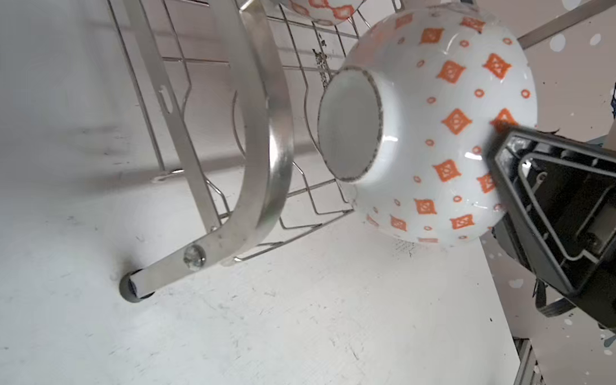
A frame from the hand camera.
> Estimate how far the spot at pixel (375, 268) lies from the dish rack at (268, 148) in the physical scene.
28.4 centimetres
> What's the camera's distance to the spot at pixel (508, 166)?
14.2 centimetres
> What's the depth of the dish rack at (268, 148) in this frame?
12.9 centimetres
